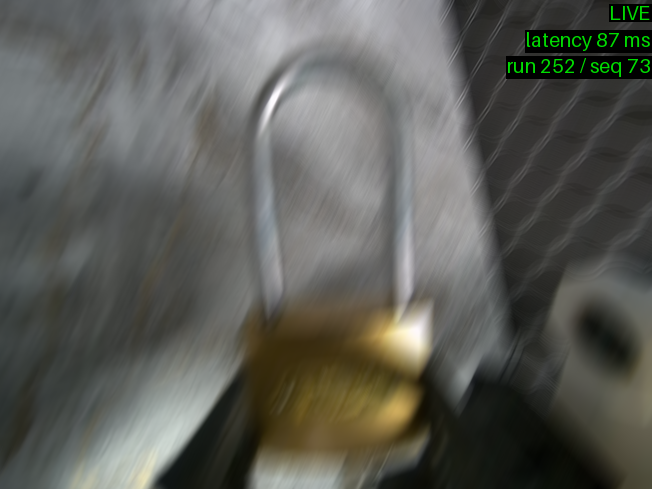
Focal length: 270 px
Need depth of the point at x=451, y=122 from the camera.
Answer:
415 mm
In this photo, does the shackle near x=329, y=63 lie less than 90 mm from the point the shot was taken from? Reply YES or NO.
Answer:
YES
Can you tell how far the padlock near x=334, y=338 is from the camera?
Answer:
79 mm
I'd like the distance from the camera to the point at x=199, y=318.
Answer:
139 mm
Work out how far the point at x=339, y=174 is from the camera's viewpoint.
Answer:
219 mm
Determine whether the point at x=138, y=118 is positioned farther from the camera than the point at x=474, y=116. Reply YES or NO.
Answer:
NO
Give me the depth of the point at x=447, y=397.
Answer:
76 mm
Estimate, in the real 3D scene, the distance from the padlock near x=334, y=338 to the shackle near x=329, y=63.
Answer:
70 mm
